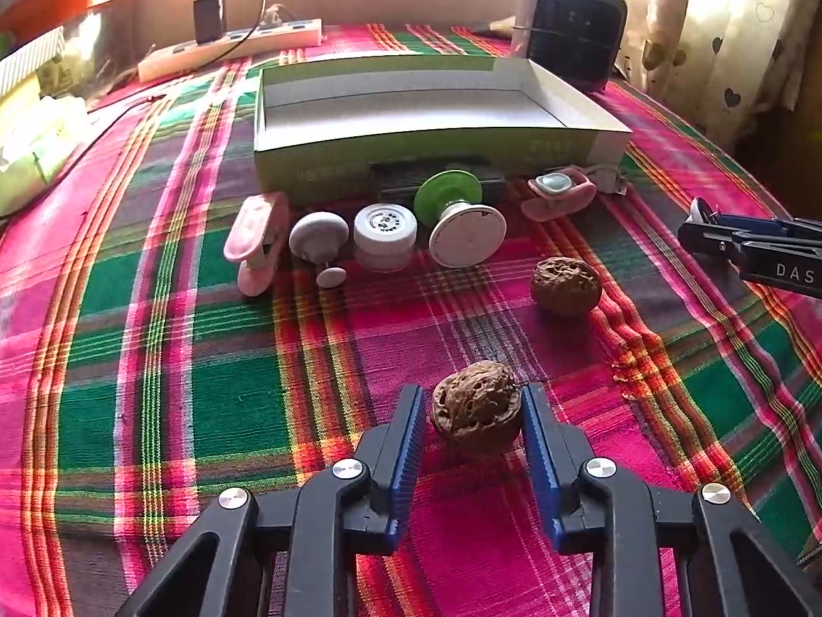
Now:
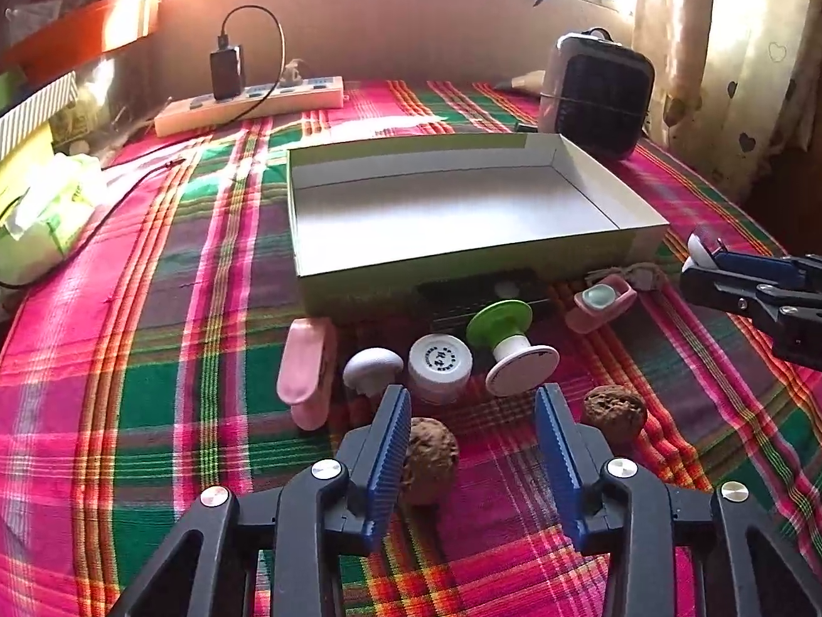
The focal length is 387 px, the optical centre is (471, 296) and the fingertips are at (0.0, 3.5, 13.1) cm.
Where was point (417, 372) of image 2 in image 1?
[360, 233]
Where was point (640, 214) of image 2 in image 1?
[603, 124]
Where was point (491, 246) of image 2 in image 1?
[443, 129]
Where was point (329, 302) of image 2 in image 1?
[283, 180]
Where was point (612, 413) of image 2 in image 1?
[561, 277]
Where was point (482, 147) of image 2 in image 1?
[450, 69]
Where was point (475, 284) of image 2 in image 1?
[426, 164]
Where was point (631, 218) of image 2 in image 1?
[593, 126]
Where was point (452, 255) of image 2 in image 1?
[403, 135]
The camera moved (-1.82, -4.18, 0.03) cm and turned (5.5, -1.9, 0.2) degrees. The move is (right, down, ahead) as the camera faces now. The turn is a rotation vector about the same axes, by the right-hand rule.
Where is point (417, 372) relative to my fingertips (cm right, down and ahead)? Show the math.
Same point in image 1: (360, 233)
Lens distortion: small
Without the rotation = (360, 233) rotated by (-5.5, 1.9, -0.2) degrees = (375, 271)
Shift in y = 271 − 372 = -101 px
Pixels from centre = 271 − 296 = -25 px
Depth = (focal length × move down − pixels from centre × move ahead) ÷ shift = (387 × (-4.18) − (-25) × 0.03) ÷ (-101) = (-1617.66 − (-0.75)) ÷ (-101) = -1616.91 ÷ (-101) = 16.0 cm
Right of the camera = (x − centre x) × depth ÷ focal length = (417 − 471) × 16.0 ÷ 387 = -2.2 cm
Down from the camera = (y − centre y) × depth ÷ focal length = (372 − 296) × 16.0 ÷ 387 = 3.1 cm
Offset = (right, down, depth) − fingertips = (-2.2, 3.1, 16.0) − (0.0, 3.5, 13.1) = (-2.2, -0.4, 2.9) cm
Between the fingers? no
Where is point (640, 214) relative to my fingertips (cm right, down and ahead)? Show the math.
Same point in image 1: (603, 124)
Lens distortion: too large to triangulate
Depth ≈ 26.9 cm
Right of the camera ≈ 12.8 cm
Down from the camera ≈ -6.2 cm
Offset = (right, down, depth) − fingertips = (12.8, -6.2, 26.9) − (0.0, 3.5, 13.1) = (12.8, -9.7, 13.8) cm
Between the fingers? no
